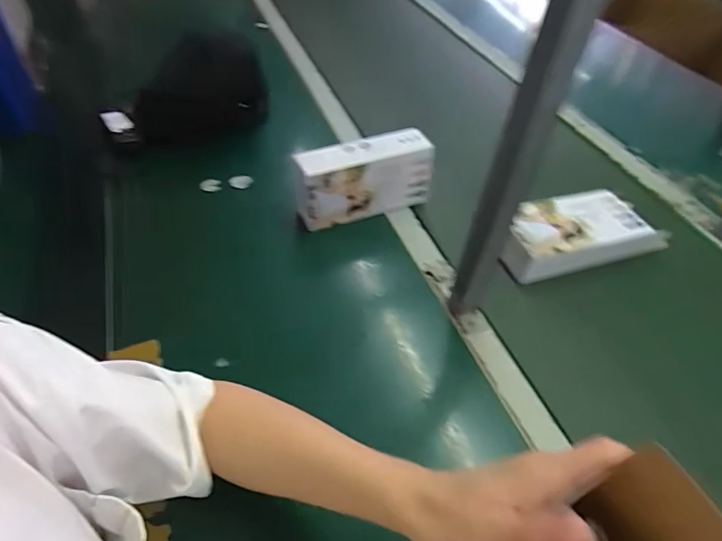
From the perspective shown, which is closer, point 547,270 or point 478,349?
point 478,349

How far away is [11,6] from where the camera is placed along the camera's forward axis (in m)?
1.843

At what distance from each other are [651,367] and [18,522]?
0.632m

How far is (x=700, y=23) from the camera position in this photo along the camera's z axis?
1.543 metres

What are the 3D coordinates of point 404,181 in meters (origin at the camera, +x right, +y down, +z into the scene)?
(0.066, -0.133, 0.702)

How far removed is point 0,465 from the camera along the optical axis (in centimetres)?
22.2

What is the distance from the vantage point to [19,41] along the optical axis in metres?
1.881

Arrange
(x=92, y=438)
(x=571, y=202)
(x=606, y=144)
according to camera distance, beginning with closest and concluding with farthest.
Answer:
(x=92, y=438) → (x=571, y=202) → (x=606, y=144)

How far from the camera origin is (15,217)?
5.928ft

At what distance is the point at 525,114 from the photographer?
1.342 ft

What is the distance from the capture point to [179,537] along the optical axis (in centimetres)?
41.1

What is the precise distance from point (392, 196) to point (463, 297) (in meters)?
0.218

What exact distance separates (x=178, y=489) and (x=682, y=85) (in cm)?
123.5

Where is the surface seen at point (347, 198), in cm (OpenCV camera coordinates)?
(-1.9, -10.3, 67.4)

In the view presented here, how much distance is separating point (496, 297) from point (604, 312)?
138mm

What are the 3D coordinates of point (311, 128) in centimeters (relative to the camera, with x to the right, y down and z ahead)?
(-9.8, -28.2, 93.2)

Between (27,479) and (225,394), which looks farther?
(225,394)

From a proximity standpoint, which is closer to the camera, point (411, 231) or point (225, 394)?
point (225, 394)

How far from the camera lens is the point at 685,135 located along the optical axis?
102.5 centimetres

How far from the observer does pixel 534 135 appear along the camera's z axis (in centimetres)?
42.0

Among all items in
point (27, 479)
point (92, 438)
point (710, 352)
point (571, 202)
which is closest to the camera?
point (27, 479)

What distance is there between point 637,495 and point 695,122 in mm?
1063

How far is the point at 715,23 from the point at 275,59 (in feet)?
4.564
